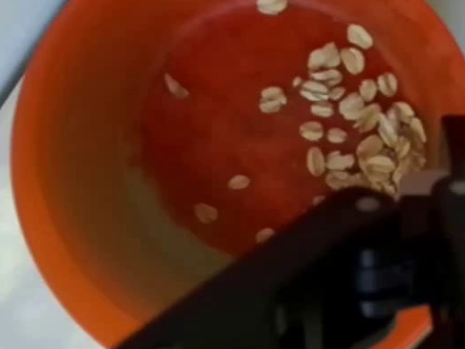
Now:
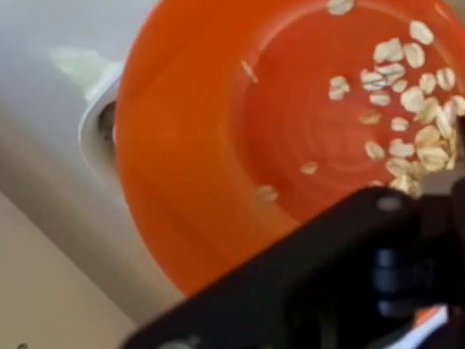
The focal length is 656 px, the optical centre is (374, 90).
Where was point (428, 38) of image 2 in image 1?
moved
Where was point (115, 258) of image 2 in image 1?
out of view
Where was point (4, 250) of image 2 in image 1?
out of view
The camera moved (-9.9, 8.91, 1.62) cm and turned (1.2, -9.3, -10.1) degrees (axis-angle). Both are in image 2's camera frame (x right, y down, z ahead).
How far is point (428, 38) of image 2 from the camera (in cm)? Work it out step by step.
In image 1: it moved, so can't triangulate
Depth: about 19.6 cm
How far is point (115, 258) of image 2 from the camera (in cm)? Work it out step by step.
In image 1: out of view, so can't triangulate
Depth: about 25.8 cm
